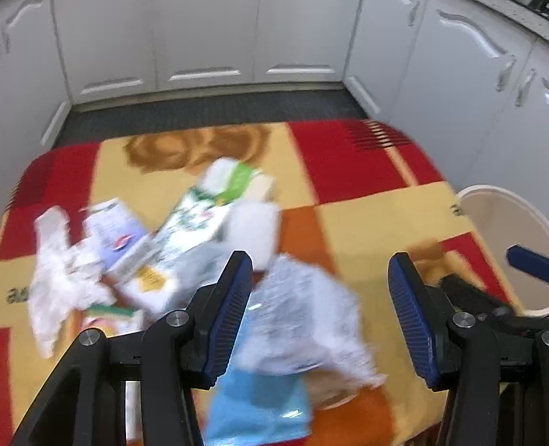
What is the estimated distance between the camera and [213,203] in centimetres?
28.1

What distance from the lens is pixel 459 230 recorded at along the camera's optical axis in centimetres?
32.3

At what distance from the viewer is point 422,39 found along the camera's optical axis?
2.709 ft

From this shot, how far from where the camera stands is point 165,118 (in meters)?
1.268

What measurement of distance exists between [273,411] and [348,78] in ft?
4.967

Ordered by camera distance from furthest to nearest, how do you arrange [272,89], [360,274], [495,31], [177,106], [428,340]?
[272,89] > [177,106] > [495,31] > [360,274] > [428,340]

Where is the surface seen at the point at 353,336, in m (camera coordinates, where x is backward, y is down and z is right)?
(-0.184, 0.072, 0.047)

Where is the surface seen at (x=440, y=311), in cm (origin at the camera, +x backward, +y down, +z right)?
(-8.1, 2.8, 4.8)

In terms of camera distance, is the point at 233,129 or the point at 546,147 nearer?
the point at 233,129

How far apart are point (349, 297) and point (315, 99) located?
1371 millimetres

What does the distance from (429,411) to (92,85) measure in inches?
62.78

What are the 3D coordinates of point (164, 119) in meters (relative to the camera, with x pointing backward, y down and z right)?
(-1.262, -0.434, -0.494)

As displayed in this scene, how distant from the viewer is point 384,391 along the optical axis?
21.8 centimetres

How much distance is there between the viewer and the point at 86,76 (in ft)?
3.728

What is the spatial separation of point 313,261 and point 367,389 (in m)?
0.129

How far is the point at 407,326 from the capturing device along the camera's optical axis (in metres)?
0.089

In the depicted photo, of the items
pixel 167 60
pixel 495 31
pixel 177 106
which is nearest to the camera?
pixel 495 31

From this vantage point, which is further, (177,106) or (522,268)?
(177,106)

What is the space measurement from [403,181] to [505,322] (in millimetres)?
276

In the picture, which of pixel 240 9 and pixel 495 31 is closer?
pixel 495 31

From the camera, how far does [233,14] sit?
1090mm

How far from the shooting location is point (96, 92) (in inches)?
47.49

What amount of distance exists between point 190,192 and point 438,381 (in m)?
0.260
